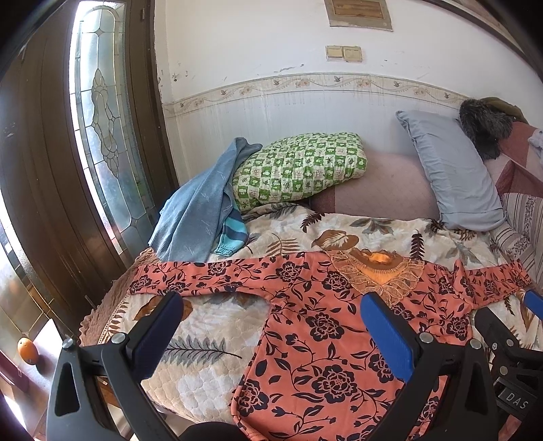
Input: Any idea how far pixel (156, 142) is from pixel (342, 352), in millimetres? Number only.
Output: 1276
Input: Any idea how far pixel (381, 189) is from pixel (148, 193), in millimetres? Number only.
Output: 1147
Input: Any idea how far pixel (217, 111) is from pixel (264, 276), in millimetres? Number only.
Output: 963
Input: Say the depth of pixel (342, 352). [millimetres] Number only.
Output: 310
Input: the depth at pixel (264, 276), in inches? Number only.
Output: 19.4
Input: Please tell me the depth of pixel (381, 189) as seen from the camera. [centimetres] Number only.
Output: 68.7
